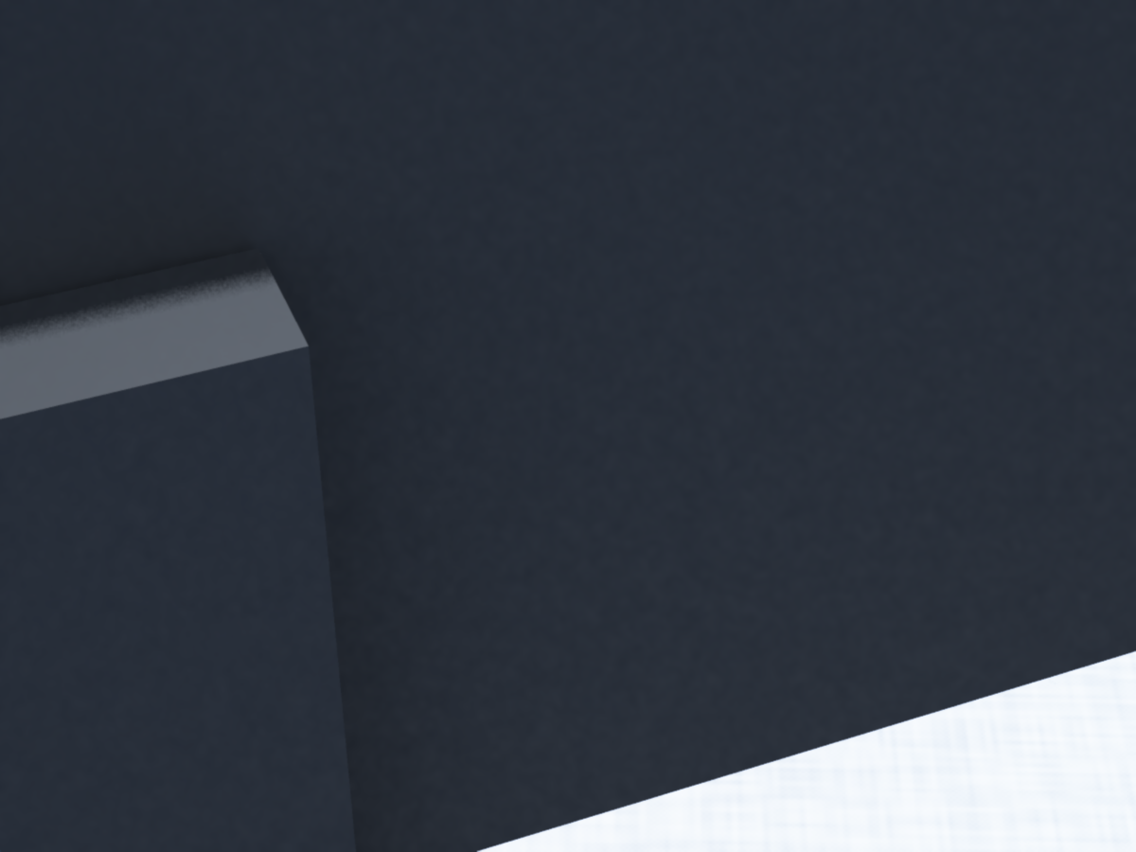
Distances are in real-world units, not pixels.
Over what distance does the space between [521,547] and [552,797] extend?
65 mm

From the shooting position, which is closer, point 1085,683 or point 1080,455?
point 1080,455

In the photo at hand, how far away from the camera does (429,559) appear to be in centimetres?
40.2

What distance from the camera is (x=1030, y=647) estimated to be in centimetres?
47.8

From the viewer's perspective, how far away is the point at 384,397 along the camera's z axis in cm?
37.7

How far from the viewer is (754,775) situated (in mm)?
645

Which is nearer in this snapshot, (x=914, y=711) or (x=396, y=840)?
(x=396, y=840)

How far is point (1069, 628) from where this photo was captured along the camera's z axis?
0.48 m

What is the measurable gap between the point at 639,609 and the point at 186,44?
0.15 meters

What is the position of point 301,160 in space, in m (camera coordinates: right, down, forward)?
(-0.038, -0.038, 0.345)

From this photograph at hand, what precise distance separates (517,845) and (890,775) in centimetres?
10.2

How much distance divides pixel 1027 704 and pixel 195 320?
0.38 metres

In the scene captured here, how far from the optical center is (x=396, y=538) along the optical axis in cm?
39.6

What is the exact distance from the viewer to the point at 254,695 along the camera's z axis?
14.49 inches

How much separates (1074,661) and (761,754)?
69 mm

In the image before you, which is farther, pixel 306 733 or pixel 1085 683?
pixel 1085 683

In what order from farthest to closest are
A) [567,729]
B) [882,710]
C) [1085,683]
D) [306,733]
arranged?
[1085,683], [882,710], [567,729], [306,733]

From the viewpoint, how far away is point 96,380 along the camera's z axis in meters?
0.33

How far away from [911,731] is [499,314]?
316mm

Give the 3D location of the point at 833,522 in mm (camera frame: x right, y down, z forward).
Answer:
(48, 17, 434)

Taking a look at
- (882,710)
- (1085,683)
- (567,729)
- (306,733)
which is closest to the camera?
(306,733)

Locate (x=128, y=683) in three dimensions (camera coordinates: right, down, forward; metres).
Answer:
(-0.065, 0.038, 0.357)

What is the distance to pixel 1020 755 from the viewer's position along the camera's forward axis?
650 mm
